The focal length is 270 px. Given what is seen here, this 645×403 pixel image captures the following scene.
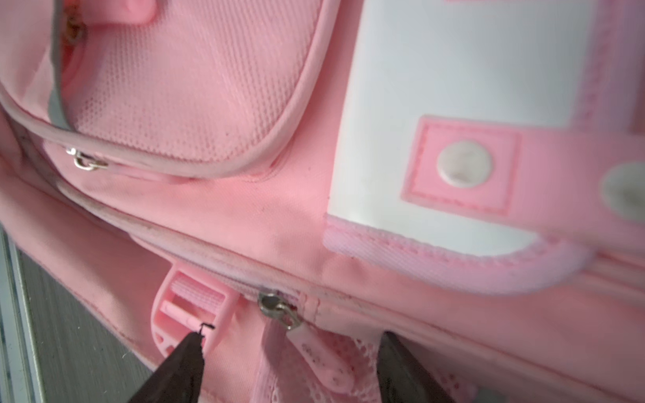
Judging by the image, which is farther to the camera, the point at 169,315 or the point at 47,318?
the point at 47,318

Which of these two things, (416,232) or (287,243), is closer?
(416,232)

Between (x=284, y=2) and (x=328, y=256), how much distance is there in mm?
78

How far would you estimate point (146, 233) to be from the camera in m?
0.102

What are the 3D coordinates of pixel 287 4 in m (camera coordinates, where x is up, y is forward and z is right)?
(0.056, 0.077, -0.011)

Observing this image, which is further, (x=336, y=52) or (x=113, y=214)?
(x=113, y=214)

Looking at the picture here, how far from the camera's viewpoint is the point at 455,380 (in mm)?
96

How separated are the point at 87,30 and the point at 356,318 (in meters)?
0.140

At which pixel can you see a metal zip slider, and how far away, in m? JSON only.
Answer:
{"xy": [271, 305], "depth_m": 0.102}

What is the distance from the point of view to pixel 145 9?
0.080 meters

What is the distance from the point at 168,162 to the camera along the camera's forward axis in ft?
0.273

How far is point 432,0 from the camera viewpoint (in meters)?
0.067

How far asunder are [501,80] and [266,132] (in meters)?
0.059

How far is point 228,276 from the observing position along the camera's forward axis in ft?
0.338

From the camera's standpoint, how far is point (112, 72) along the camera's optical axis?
0.086 metres

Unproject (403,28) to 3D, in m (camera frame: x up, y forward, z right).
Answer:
(0.042, 0.069, 0.020)

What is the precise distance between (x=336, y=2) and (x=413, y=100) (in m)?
0.036

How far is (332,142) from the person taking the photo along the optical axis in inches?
3.32
